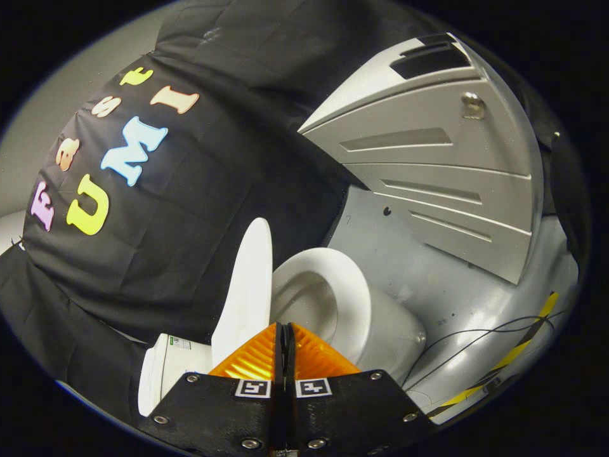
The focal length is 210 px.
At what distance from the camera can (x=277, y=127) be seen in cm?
106.3

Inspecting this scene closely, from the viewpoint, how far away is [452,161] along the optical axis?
0.200 m

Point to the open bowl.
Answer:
(307, 298)

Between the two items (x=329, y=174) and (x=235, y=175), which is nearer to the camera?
(x=235, y=175)

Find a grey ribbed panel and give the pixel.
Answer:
(441, 171)

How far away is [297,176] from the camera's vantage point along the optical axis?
1189mm

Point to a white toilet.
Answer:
(384,330)

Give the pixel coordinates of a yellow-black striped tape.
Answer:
(509, 360)

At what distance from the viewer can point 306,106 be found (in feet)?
3.020

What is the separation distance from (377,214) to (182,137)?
1174 millimetres

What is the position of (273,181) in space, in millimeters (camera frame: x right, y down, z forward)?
(-168, -300, 1127)

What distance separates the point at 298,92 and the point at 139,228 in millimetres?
1130

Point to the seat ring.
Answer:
[342, 285]

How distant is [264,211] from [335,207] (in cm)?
48.1

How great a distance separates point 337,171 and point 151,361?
1.405 meters

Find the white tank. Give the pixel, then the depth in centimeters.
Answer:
[168,372], 30.6 centimeters

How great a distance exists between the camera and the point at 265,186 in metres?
1.107

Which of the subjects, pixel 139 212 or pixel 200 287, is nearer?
pixel 139 212

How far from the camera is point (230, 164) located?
3.312ft

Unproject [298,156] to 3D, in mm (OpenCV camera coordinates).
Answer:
(-28, -496, 1182)

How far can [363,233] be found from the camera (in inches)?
44.11

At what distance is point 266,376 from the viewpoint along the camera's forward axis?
7.6 centimetres

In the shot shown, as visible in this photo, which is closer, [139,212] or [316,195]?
[139,212]
